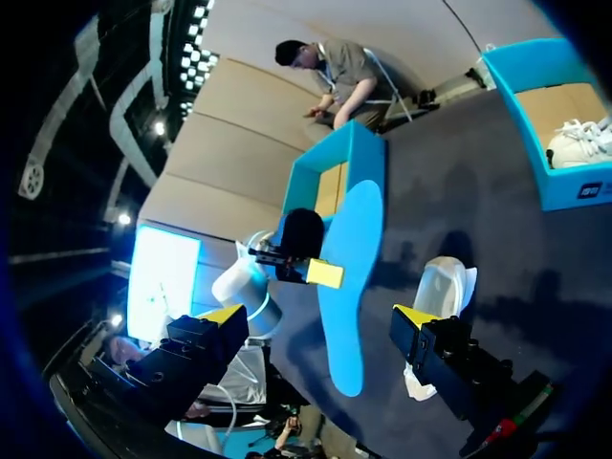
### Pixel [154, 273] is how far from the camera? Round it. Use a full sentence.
As far as I can tell, pixel [154, 273] is 129 cm from the camera.

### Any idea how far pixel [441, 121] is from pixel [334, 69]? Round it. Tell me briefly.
Going straight from pixel [441, 121] to pixel [334, 69] covers 91 cm.

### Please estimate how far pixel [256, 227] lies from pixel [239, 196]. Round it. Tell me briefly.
The 3D distance between pixel [256, 227] and pixel [239, 196] comes to 45 cm.

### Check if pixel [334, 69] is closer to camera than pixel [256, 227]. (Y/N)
Y

